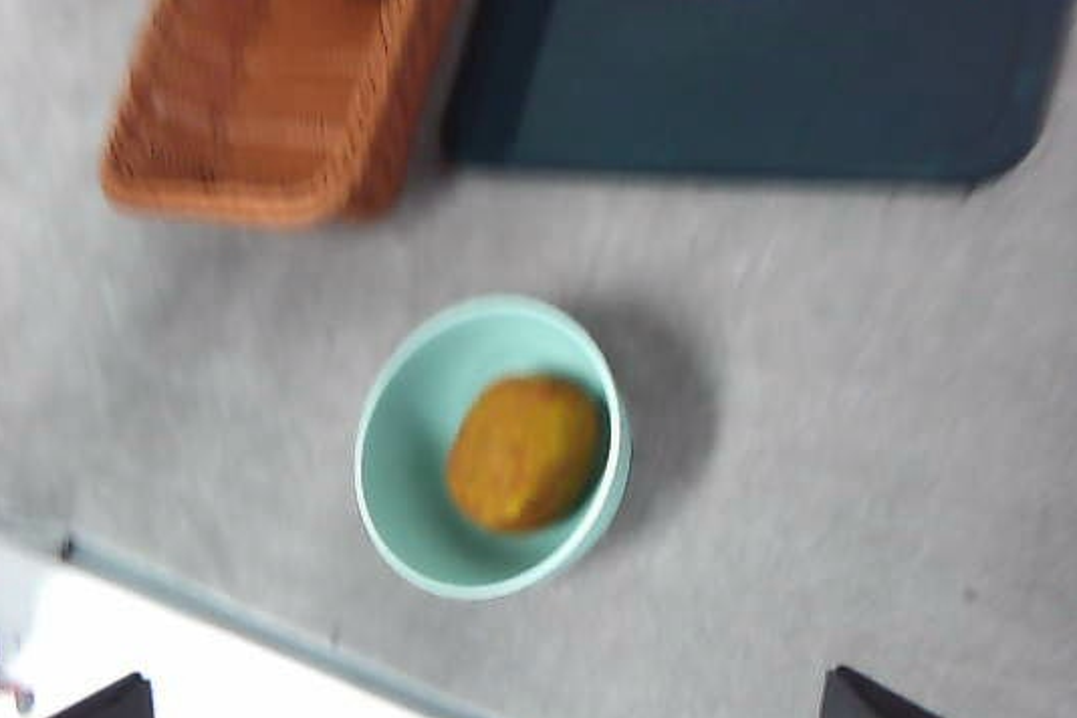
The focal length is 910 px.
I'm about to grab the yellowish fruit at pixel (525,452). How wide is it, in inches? 2.3 in.
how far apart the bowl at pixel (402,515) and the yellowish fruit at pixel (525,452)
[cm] 6.3 cm.
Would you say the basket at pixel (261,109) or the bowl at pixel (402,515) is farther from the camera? The basket.
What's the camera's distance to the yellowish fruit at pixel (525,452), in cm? 35.9 cm.
